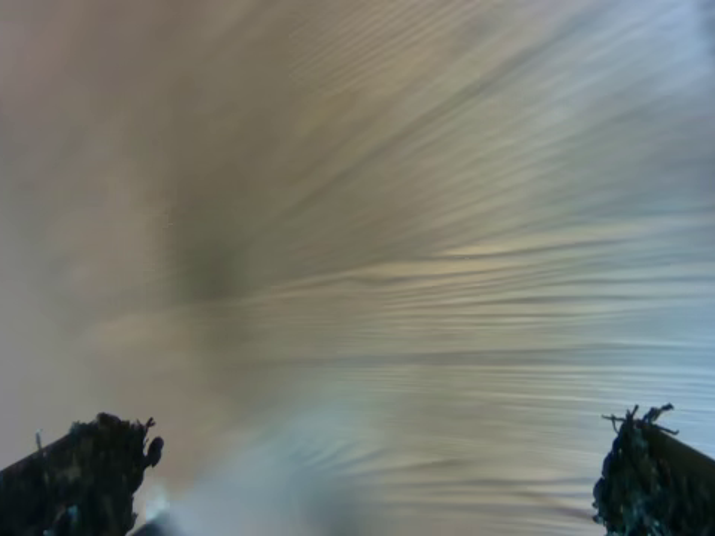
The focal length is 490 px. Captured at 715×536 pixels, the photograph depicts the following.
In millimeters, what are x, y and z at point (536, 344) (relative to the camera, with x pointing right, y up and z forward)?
(112, -48, 296)

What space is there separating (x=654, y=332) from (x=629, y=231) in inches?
2.24

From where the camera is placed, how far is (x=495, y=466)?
35.0 cm

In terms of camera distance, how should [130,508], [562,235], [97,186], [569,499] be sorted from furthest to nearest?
[97,186], [569,499], [562,235], [130,508]

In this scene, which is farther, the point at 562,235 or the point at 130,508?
the point at 562,235

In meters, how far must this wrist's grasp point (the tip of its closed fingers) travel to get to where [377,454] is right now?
0.364

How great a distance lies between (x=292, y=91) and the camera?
0.357m

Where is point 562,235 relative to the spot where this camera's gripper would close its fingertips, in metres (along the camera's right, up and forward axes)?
(0.110, 0.052, 0.169)

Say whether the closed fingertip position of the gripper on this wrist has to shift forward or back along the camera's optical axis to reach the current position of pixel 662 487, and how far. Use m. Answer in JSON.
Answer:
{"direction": "back", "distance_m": 0.018}

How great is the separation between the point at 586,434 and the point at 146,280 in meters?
0.524

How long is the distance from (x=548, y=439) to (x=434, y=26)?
26.8 centimetres

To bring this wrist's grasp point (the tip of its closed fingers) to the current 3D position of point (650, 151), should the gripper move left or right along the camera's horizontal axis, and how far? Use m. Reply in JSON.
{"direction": "right", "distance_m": 0.136}

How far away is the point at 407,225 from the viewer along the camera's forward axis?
33.0 cm

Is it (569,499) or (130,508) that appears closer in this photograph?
(130,508)

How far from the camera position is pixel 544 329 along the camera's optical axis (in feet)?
0.948

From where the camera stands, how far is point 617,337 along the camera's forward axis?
26.2 centimetres

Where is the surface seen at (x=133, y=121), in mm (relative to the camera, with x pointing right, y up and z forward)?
(-233, 153, 513)

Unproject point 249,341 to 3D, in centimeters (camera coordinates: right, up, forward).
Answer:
(-11.1, -7.6, 50.6)

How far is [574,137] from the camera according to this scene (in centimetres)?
24.4

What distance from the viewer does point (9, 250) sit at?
2.675 feet

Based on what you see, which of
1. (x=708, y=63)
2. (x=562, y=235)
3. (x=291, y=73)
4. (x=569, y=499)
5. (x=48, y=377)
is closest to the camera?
(x=708, y=63)

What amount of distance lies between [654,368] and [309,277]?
0.855 ft

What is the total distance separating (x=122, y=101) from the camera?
51.4cm

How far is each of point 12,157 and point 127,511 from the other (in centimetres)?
88.1

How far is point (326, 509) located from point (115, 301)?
41.7 centimetres

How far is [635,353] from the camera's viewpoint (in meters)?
0.259

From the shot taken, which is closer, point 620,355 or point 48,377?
point 620,355
